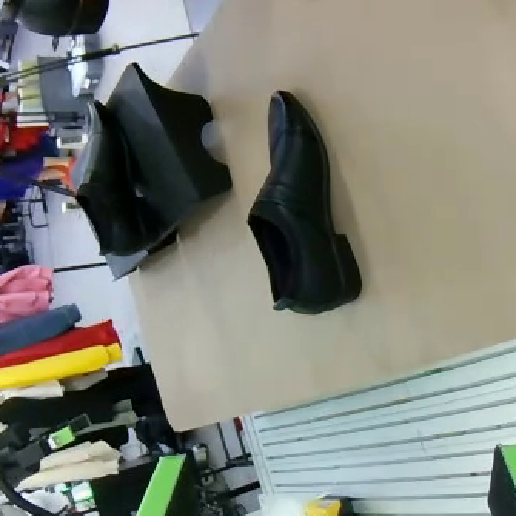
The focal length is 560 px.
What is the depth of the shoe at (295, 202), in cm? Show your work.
Physical size ≈ 9.4 cm
Opposite edges: (248, 216), (328, 194)
Size in pixels = √((328 - 248)² + (216 - 194)²) = 83 px
Distance = focal length × physical size / size in pixels = 560 × 9.4 / 83 = 63.4 cm
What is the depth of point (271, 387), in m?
0.82
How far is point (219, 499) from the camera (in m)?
3.13
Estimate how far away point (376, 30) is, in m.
0.55
